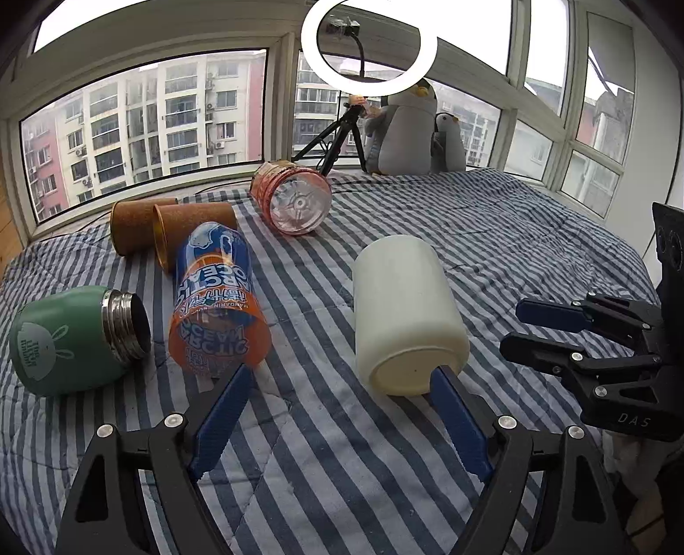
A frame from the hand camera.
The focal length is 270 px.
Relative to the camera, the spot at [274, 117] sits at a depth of 508 millimeters.
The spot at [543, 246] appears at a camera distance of 406 millimeters.
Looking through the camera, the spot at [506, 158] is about 913 millimeters away.
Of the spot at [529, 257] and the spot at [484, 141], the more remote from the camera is the spot at [484, 141].
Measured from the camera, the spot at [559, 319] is 142 millimeters away.
